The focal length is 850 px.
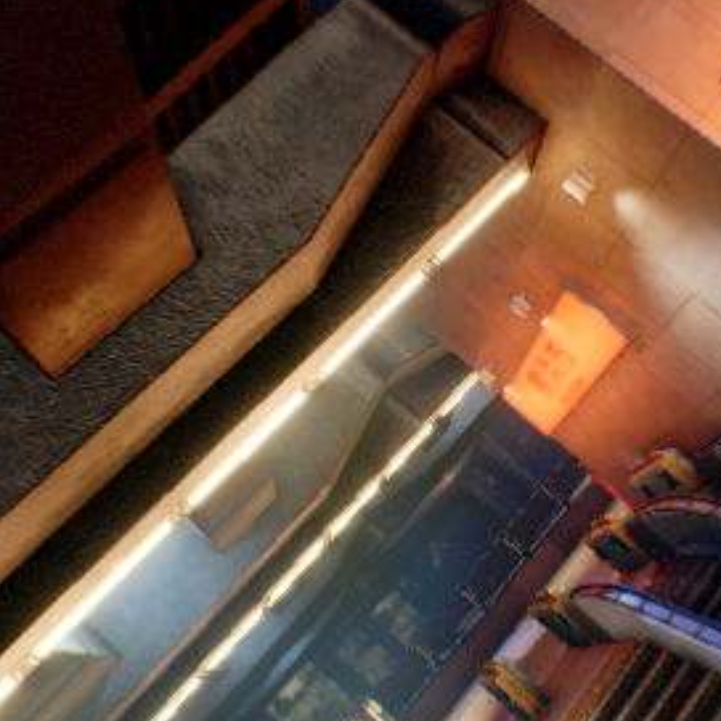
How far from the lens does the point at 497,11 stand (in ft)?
38.6

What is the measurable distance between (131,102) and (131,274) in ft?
7.97

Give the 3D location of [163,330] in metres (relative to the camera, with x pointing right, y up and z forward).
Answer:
(-2.16, 0.36, 9.93)

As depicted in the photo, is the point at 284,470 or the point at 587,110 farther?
the point at 284,470

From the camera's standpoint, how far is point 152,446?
35.9 ft

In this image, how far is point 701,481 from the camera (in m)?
16.9

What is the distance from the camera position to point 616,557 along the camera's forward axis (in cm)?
1736

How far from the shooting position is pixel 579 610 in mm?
14540

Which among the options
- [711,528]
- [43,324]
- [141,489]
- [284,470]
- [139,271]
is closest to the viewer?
[43,324]

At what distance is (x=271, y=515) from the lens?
23213mm

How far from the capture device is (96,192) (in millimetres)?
8029

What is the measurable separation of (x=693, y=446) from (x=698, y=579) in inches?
159

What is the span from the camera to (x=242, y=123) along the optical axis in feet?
35.8

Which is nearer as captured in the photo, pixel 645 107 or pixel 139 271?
pixel 139 271

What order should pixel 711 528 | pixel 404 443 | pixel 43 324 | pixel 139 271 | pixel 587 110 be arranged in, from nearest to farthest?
pixel 43 324 → pixel 139 271 → pixel 587 110 → pixel 711 528 → pixel 404 443

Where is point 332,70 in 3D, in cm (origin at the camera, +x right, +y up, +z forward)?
(-31, 384, 1125)

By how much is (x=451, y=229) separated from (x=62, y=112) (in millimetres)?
6687

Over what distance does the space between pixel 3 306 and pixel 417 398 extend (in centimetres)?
1848

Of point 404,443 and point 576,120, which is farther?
point 404,443

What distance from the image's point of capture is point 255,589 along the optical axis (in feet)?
78.5

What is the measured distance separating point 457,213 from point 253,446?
4366mm

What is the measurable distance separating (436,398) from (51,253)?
18605 millimetres

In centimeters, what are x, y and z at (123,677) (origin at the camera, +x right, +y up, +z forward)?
(-566, -774, 2181)
